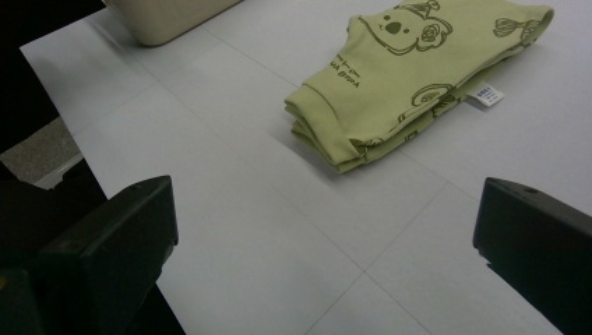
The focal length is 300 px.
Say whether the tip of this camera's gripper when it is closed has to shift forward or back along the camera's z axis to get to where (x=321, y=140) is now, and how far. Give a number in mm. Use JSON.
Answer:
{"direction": "forward", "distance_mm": 109}

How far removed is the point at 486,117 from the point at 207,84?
270 mm

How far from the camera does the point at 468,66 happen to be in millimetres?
236

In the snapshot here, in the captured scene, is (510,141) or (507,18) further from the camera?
(507,18)

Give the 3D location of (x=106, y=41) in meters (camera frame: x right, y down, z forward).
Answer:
(-0.261, -0.175, 0.417)

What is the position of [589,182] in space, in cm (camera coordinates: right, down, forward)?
(19.9, 1.0, 20.4)

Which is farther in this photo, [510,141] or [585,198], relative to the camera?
[510,141]

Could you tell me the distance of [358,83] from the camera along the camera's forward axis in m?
0.250

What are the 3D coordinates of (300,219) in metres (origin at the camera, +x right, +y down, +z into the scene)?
(0.004, 0.039, 0.223)

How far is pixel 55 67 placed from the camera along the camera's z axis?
39.9 centimetres

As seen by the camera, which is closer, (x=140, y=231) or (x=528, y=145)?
(x=140, y=231)

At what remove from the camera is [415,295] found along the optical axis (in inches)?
7.21

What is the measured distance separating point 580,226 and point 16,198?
0.388 m

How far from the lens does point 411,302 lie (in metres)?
0.181

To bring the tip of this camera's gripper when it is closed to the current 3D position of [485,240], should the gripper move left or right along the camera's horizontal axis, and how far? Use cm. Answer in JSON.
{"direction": "right", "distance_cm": 4.7}

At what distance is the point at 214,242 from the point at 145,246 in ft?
0.513

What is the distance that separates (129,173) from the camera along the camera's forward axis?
27.5 cm

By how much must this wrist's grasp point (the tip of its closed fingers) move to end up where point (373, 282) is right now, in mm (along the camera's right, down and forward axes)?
(40, 66, 79)

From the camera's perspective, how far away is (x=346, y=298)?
0.189 m

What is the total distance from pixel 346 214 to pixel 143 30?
1.094 feet

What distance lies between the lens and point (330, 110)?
0.745 feet

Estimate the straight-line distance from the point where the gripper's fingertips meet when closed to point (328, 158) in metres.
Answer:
0.109

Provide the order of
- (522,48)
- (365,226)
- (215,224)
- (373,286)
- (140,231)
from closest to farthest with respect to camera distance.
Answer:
(140,231) → (373,286) → (365,226) → (215,224) → (522,48)

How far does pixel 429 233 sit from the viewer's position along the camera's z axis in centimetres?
20.2

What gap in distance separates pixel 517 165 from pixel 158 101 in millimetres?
336

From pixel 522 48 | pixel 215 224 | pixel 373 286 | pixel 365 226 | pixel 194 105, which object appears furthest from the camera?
pixel 194 105

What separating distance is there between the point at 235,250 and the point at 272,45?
24.2cm
